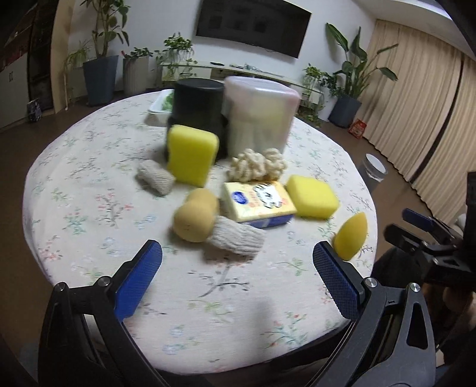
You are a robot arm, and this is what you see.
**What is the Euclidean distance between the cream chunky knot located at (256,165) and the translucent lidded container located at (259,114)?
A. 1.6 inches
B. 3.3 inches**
B.

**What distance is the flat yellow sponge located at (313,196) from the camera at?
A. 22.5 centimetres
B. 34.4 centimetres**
A.

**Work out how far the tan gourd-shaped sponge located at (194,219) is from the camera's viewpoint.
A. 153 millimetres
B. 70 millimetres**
A.

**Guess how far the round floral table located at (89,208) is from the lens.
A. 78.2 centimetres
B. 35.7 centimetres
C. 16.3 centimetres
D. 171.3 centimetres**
C.

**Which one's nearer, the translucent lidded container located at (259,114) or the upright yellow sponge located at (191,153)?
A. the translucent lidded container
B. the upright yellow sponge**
B.

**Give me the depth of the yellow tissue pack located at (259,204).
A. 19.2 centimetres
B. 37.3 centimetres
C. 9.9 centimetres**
A.

